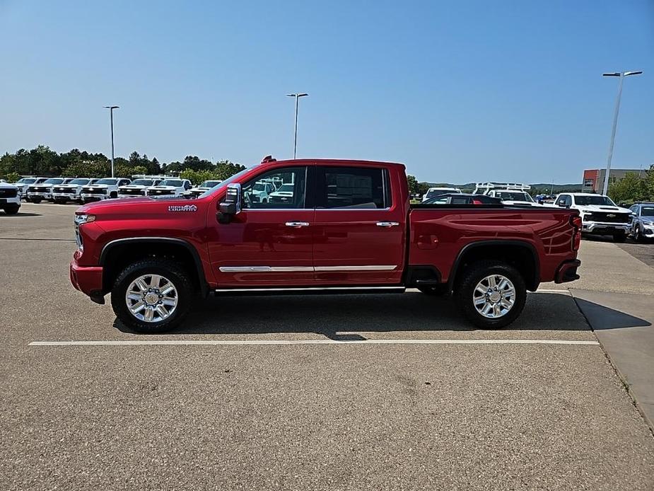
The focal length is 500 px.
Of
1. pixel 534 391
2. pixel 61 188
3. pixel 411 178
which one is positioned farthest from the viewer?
pixel 411 178

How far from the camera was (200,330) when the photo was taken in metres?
5.60

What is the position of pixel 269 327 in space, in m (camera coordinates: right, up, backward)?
(-0.67, -0.95, -5.79)

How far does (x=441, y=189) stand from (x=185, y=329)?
78.7 feet

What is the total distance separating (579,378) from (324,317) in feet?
9.51

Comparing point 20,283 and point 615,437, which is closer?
point 615,437

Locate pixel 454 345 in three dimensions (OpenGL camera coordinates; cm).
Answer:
(134, -105, -524)

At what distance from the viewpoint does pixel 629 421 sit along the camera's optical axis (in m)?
3.65

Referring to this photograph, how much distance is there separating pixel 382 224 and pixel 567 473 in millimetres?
3145

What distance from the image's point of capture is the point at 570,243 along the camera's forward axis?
5910 mm

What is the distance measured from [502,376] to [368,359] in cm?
122

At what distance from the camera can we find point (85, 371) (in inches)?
172

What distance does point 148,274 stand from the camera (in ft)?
17.6

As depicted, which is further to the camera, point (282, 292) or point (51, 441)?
point (282, 292)

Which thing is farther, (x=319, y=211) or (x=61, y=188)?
(x=61, y=188)

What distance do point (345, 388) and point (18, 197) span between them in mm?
22808

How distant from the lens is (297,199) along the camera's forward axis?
18.3 feet

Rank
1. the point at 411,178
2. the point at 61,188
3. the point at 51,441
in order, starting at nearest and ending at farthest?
the point at 51,441, the point at 61,188, the point at 411,178

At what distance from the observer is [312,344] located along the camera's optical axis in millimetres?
5195

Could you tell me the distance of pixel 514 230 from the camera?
5.76 metres

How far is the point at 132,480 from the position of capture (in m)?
2.81

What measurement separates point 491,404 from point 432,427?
0.66 m

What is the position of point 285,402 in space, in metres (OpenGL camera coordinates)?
(-0.32, -1.20, -3.83)
